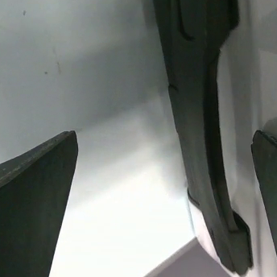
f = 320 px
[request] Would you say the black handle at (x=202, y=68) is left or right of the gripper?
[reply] Right.
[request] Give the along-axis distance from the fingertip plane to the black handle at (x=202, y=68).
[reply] About 1.3 cm.
